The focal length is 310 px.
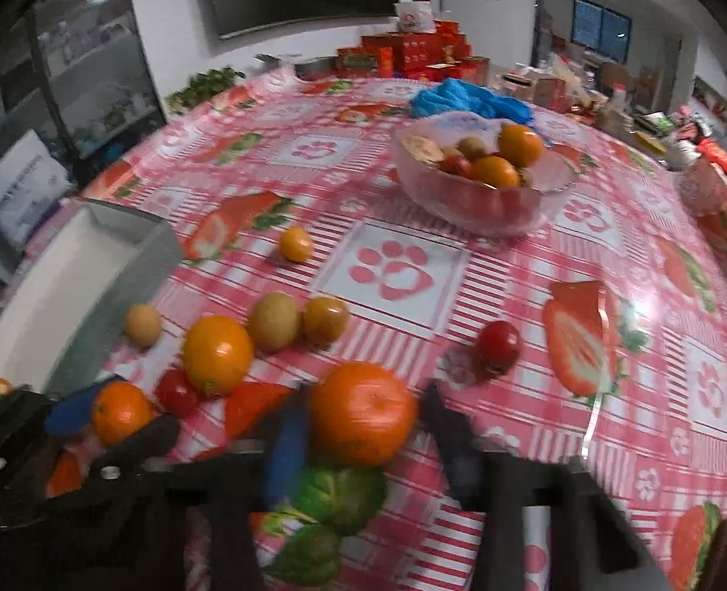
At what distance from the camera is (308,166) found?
0.255 metres

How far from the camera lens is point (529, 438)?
108mm

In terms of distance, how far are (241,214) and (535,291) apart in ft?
0.701

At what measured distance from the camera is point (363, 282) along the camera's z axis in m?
0.168

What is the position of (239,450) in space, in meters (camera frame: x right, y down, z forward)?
(-0.035, 0.043, 0.073)

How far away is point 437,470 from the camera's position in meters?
0.106

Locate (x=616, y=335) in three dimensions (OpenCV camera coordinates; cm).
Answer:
(14.9, 2.1, 13.2)

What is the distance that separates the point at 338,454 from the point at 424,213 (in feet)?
0.534

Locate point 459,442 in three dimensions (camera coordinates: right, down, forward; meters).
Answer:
(0.028, 0.043, 0.078)

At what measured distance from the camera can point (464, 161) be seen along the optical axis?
174 millimetres

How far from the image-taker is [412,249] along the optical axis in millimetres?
181

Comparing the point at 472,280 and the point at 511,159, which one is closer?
the point at 472,280

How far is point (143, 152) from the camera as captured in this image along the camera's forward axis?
0.298 m

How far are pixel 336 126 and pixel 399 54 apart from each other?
190.3 cm

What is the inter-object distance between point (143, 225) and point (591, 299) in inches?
12.76

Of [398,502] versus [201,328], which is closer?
[398,502]

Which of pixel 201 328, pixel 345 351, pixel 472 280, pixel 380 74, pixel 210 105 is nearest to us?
pixel 201 328

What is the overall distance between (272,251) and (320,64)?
2081 millimetres

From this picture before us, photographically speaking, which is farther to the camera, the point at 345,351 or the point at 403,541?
the point at 345,351

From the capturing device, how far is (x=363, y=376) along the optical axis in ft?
0.340

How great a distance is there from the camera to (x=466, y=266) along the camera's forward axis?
171 mm

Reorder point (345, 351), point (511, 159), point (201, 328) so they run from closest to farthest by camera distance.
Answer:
point (201, 328), point (345, 351), point (511, 159)

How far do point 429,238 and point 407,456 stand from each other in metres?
0.129
